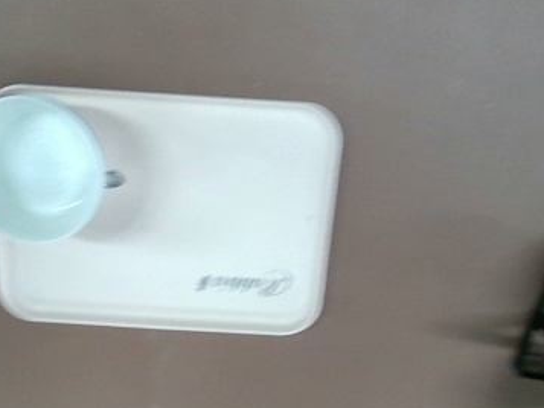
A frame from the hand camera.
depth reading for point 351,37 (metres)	0.51
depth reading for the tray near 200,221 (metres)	0.54
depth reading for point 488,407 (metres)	0.61
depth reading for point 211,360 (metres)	0.58
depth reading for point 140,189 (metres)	0.53
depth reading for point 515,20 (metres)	0.51
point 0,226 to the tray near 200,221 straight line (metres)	0.17
